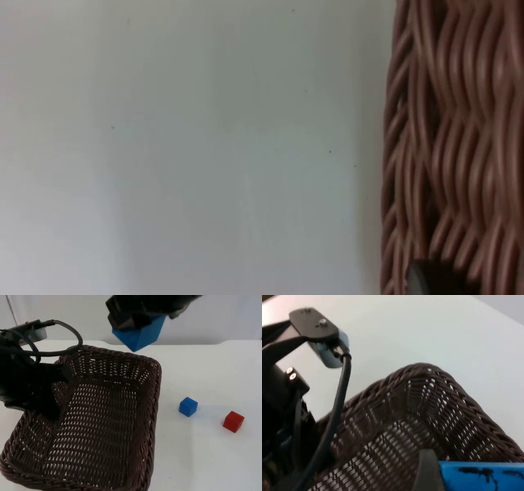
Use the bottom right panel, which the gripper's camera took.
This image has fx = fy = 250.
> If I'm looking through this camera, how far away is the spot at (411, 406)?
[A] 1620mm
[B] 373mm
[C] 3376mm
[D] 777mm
[B]
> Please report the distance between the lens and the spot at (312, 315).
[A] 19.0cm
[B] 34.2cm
[A]
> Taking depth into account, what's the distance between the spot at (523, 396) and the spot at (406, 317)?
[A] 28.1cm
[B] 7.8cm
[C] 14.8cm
[A]
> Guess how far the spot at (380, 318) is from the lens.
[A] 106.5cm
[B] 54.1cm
[B]
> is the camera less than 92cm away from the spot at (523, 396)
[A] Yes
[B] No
[A]
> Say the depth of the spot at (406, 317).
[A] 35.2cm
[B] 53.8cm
[B]
